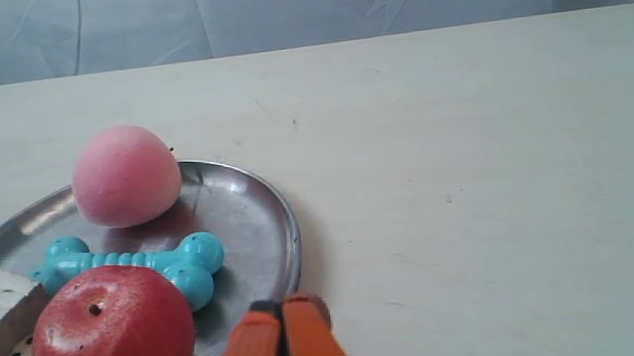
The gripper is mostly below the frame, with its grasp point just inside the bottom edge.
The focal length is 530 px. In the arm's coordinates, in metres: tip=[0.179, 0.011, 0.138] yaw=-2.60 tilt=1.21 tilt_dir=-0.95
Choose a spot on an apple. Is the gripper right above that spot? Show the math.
Apple: at (114, 341)
Spot straight below the gripper: below the image
Offset right in the image ≈ -0.094 m
Offset up in the image ≈ 0.071 m
Image right, in the arm's axes = (cos(yaw), sin(yaw)) = (cos(-2.60), sin(-2.60)) = (-0.857, -0.516)
Image up, in the arm's axes = (-sin(yaw), cos(yaw)) = (0.516, -0.857)
Move = offset right * image right + offset up * image up = -0.094 * (-0.857, -0.516) + 0.071 * (0.516, -0.857) = (0.117, -0.012) m
New position = tip + move = (0.179, 0.011) + (0.117, -0.012) = (0.296, -0.001) m
Distance to move = sqrt(0.117^2 + (-0.012)^2) = 0.118 m
Lined up (within 0.02 m)? 0.118 >= 0.02, so no
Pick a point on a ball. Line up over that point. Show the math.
Ball: at (125, 177)
Spot straight below the gripper: below the image
Offset right in the image ≈ -0.132 m
Offset up in the image ≈ 0.222 m
Image right, in the arm's axes = (cos(yaw), sin(yaw)) = (cos(-2.60), sin(-2.60)) = (-0.857, -0.516)
Image up, in the arm's axes = (-sin(yaw), cos(yaw)) = (0.516, -0.857)
Move = offset right * image right + offset up * image up = -0.132 * (-0.857, -0.516) + 0.222 * (0.516, -0.857) = (0.228, -0.122) m
New position = tip + move = (0.179, 0.011) + (0.228, -0.122) = (0.407, -0.111) m
Distance to move = sqrt(0.228^2 + (-0.122)^2) = 0.259 m
Lined up to begin with (within 0.02 m)? 0.259 >= 0.02, so no
